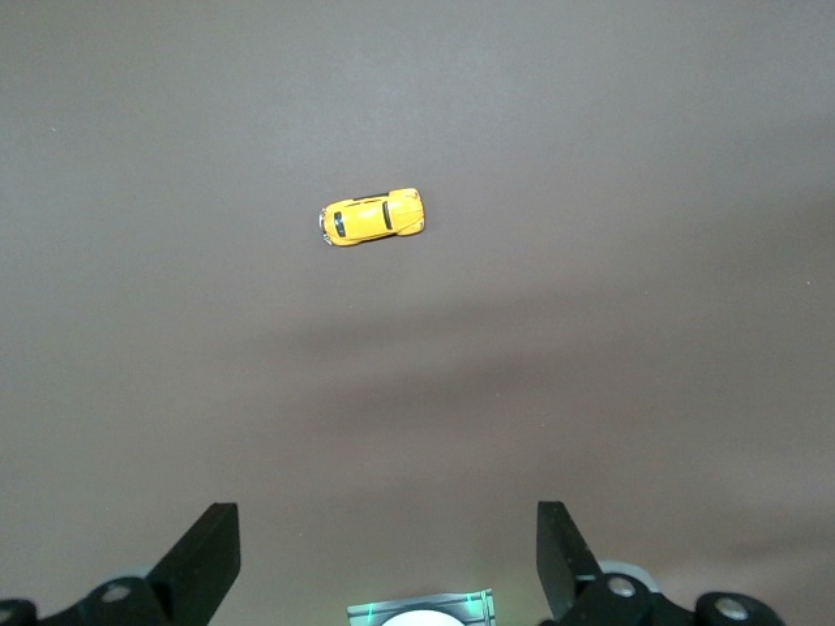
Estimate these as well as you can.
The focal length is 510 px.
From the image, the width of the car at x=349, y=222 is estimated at 45 mm.
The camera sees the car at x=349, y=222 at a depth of 519 mm.
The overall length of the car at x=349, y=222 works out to 112 mm.
